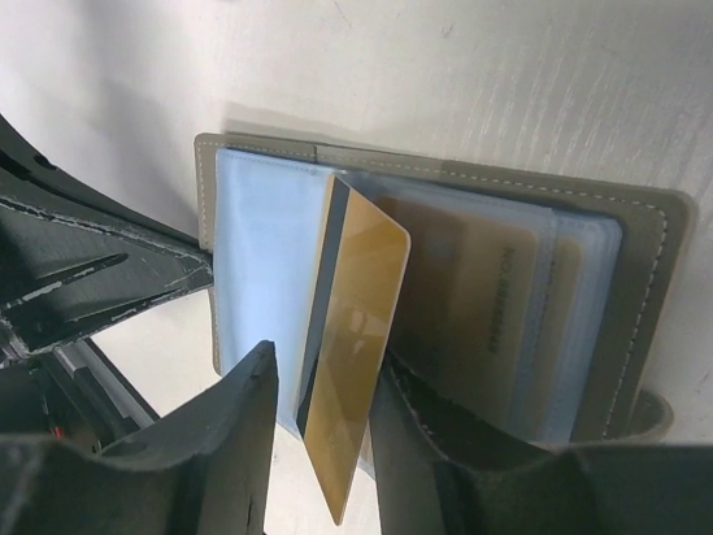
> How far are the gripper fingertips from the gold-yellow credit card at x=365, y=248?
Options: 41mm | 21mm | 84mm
41mm
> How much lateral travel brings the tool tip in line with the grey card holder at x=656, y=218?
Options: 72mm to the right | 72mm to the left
72mm to the right
